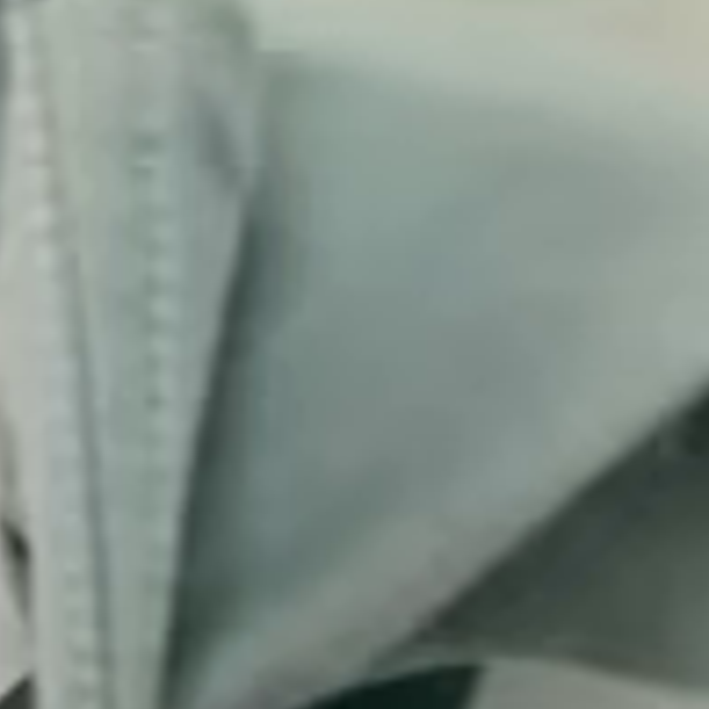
estimated depth of point (698, 25): 23 cm
lens-to-point (676, 3) distance: 23 cm
distance camera to point (698, 54): 23 cm
Euclidean point (553, 705)–point (698, 25): 10 cm
sensor-to-point (553, 705) distance: 25 cm
point (567, 705) camera depth: 25 cm
line length point (676, 3) to point (567, 705): 10 cm
